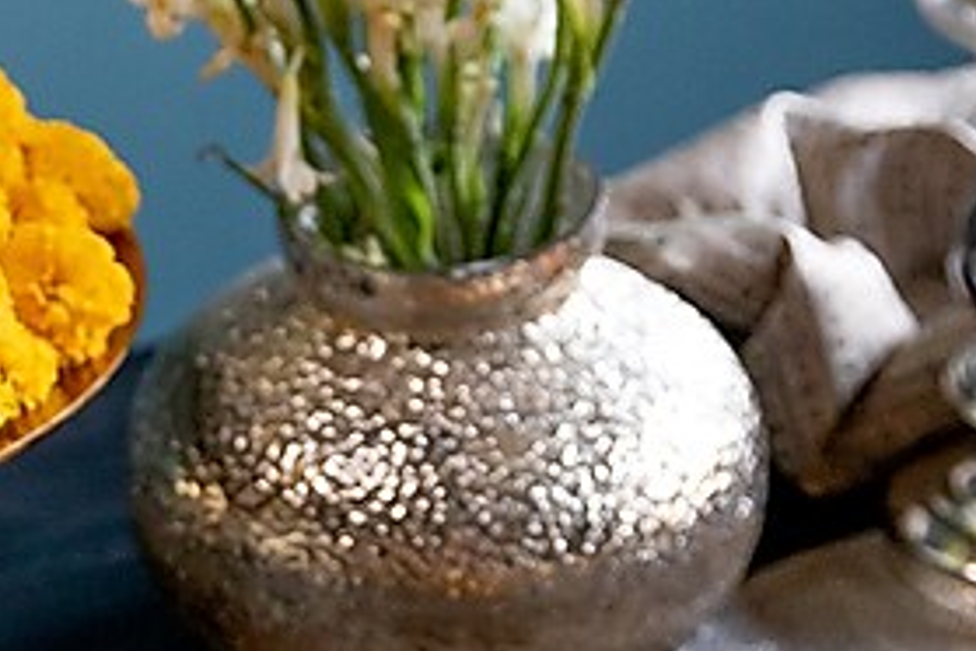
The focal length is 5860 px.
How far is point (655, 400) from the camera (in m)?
1.37
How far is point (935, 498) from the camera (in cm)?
149.0
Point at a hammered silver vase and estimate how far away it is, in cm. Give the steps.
Pixel: (446, 481)
Edge pixels: (131, 481), (764, 474)
Size in pixels = √((764 − 131)² + (481 − 474)²) = 633 px
Real size ≈ 14.8 cm
Depth = focal length × real size / size in pixels = 5860 × 14.8 / 633 = 137.0 cm
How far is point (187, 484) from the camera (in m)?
1.39
